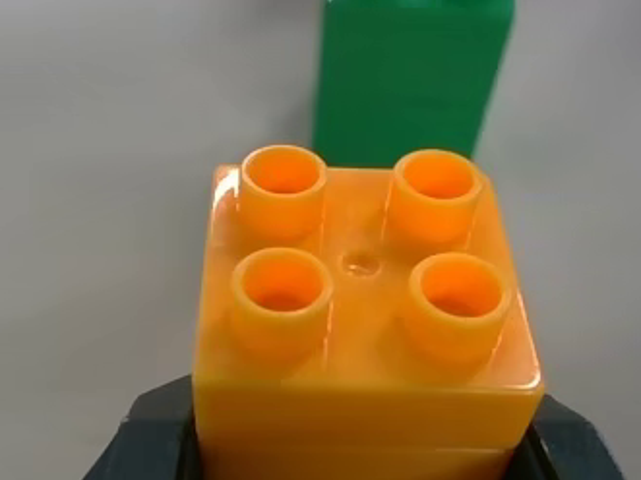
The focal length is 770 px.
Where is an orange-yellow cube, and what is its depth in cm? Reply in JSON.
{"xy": [368, 382], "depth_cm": 7.1}
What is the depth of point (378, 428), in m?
0.073
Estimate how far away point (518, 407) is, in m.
0.071
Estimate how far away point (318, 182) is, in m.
0.081
